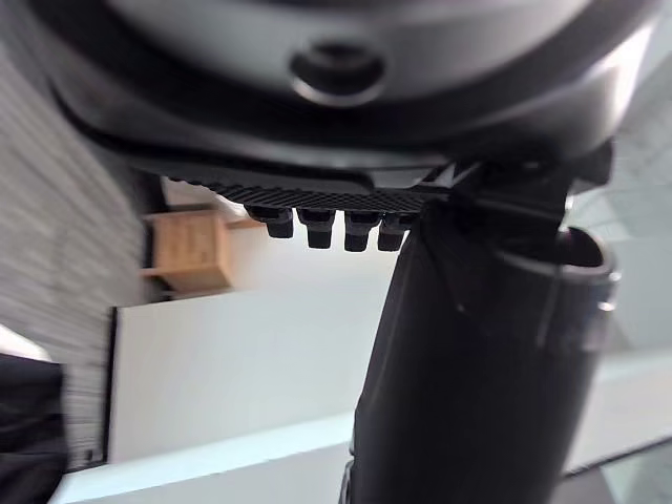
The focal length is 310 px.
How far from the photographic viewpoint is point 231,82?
45 mm

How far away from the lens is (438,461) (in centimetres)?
6.4

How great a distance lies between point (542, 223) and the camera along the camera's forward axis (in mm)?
58

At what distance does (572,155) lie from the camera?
54 millimetres

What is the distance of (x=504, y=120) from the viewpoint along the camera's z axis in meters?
0.047

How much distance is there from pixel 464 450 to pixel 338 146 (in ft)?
0.202

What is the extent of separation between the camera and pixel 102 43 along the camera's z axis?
40 millimetres

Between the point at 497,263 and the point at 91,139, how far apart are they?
72 mm

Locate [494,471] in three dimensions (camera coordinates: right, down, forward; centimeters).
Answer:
(2.8, 3.9, 6.0)

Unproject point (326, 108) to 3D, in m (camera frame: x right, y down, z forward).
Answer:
(-0.004, -0.024, 0.048)

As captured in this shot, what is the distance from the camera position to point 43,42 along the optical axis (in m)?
0.039

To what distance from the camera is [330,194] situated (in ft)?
0.255

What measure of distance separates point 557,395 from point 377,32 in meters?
0.064

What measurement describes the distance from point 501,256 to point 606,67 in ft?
0.096

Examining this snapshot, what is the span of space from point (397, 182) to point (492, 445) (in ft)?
0.176

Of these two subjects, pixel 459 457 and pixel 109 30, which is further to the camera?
pixel 459 457

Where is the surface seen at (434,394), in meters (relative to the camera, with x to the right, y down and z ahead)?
(0.016, 0.024, 0.061)

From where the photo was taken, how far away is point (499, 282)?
2.09 inches

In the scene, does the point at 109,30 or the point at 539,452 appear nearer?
the point at 109,30

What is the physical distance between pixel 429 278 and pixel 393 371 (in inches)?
0.87
